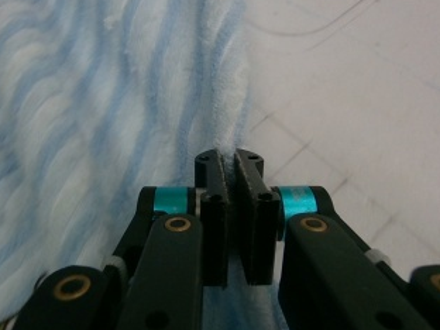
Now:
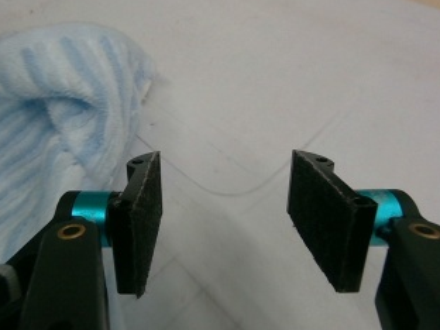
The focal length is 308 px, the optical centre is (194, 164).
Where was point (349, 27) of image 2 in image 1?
out of view
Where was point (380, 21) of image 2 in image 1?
out of view
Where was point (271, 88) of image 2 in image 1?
out of view
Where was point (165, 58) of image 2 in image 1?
out of view
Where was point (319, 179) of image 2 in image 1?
on the gripper
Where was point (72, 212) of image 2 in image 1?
on the gripper
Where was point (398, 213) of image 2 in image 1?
on the gripper
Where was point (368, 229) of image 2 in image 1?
on the gripper
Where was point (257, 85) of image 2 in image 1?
out of view
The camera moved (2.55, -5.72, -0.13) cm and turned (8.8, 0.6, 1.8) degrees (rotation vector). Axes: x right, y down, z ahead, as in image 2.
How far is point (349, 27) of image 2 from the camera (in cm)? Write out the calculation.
Match in image 1: out of view, so can't triangulate
Estimated depth ≈ 22.3 cm
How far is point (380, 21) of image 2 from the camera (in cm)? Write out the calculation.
Match in image 1: out of view, so can't triangulate
Estimated depth ≈ 22.4 cm
